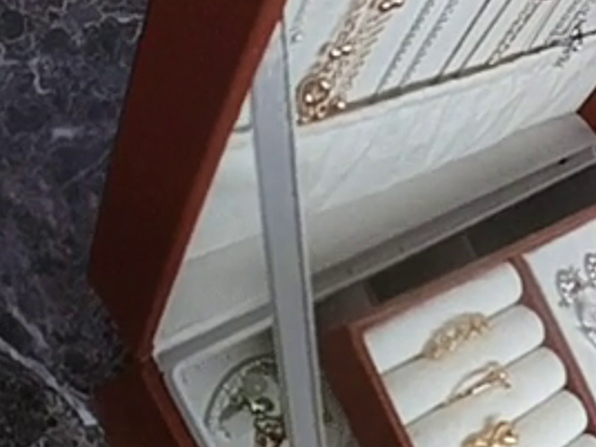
Prompt: Looking at this photo, what's the depth of the point at (67, 61), in inches? A rough figure will do.
Response: 11 in

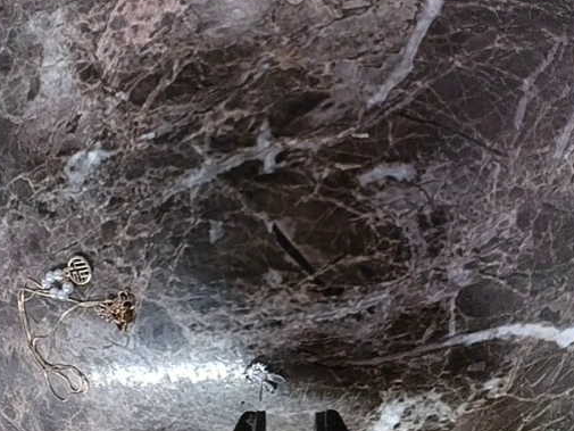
Prompt: Looking at this photo, what's the depth of the point at (337, 155), in inches? A rough figure will do.
Response: 4 in

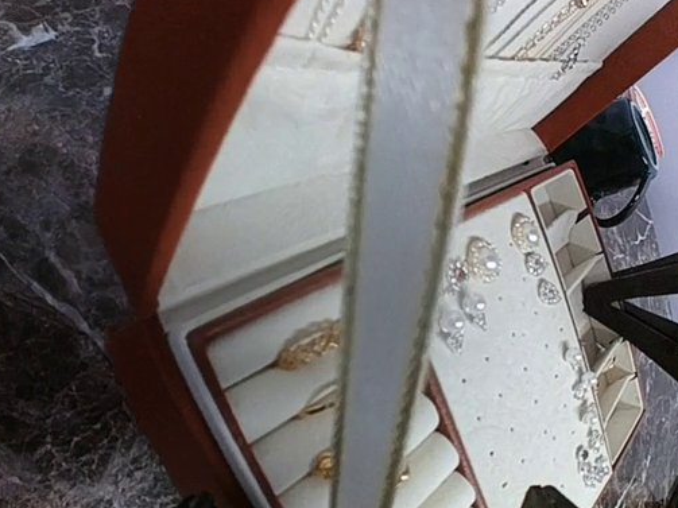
Prompt: Looking at this photo, what's the depth of the dark mug @ (616, 150), in inches? A rough figure will do.
Response: 14 in

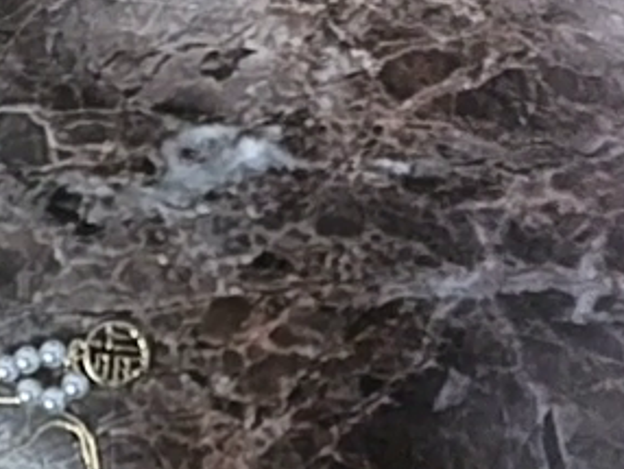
Prompt: Looking at this photo, what's the depth of the point at (219, 62), in inches? A rough figure will do.
Response: 4 in

